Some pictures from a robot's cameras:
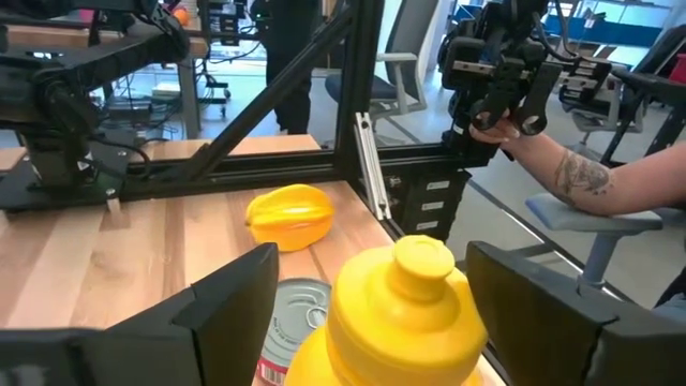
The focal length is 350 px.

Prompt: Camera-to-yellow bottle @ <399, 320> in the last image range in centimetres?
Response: 9.4cm

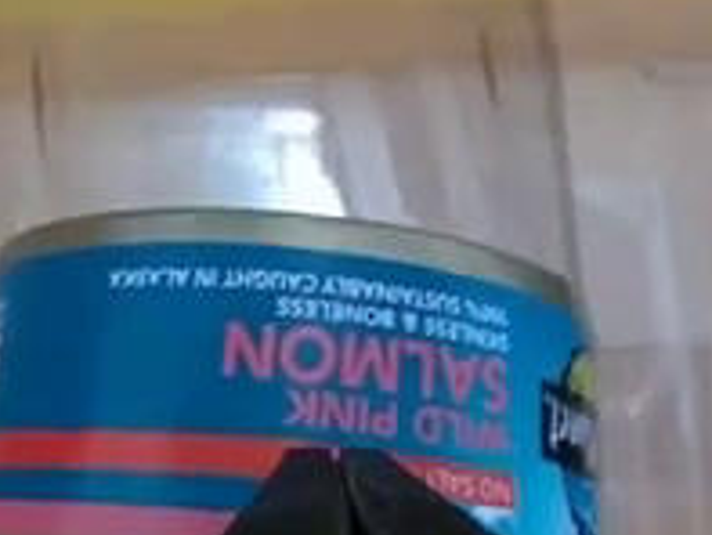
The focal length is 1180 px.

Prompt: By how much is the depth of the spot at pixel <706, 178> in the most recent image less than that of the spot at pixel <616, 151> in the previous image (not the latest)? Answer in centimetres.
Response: 229.9cm

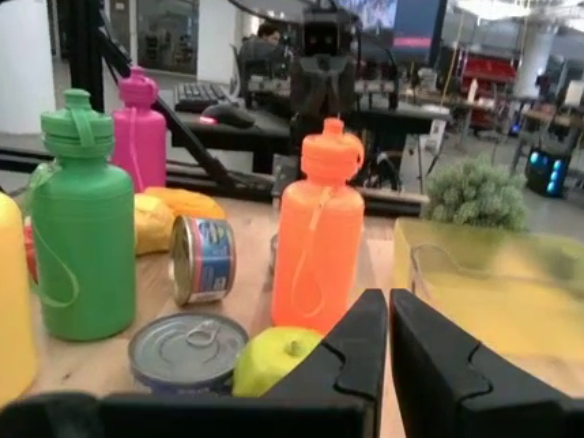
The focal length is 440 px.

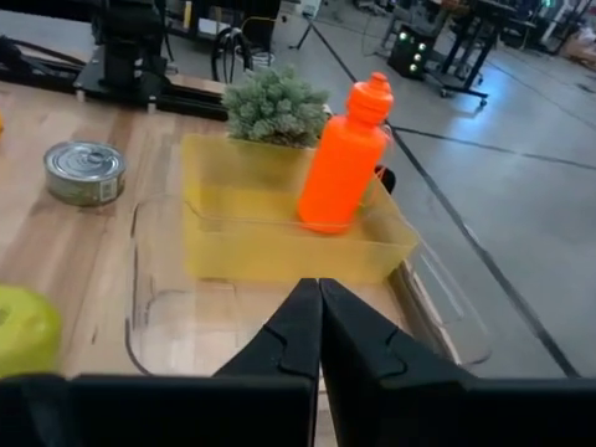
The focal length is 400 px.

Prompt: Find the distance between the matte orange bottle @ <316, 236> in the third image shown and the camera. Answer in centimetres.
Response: 34.5cm

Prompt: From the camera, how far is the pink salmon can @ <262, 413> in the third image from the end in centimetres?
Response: 11.2cm

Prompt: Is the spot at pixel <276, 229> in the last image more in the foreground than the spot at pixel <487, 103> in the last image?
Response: yep

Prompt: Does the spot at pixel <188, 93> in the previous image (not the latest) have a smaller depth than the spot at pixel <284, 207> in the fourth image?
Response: nope

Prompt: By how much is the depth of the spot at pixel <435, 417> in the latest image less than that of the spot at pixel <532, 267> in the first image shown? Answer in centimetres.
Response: 4.2cm

